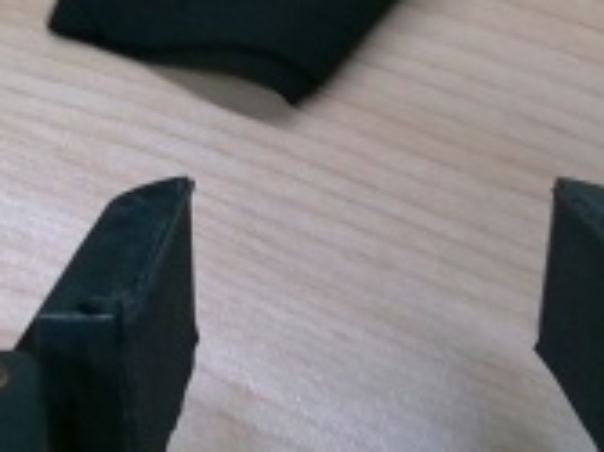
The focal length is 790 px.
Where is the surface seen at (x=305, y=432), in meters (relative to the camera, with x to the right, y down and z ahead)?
(0.001, 0.033, 0.128)

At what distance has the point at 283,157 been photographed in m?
0.154

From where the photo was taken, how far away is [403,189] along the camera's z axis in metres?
0.149

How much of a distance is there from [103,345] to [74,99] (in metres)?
0.104

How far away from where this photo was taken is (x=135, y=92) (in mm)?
163

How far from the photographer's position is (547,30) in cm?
16.7

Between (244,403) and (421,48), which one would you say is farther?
(421,48)

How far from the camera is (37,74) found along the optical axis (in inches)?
6.57

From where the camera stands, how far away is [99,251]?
82 millimetres

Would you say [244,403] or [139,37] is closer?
[244,403]

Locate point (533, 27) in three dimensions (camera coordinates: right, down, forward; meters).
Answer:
(0.050, -0.043, 0.168)

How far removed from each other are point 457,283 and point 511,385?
2.0 centimetres

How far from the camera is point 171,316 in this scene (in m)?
0.088

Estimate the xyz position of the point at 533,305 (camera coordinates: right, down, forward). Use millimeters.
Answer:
(40, 14, 137)

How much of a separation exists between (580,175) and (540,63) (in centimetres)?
2.8

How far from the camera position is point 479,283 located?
0.456 ft

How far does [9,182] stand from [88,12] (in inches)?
1.75

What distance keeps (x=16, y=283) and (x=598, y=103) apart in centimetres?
11.8

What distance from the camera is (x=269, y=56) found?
0.533 ft
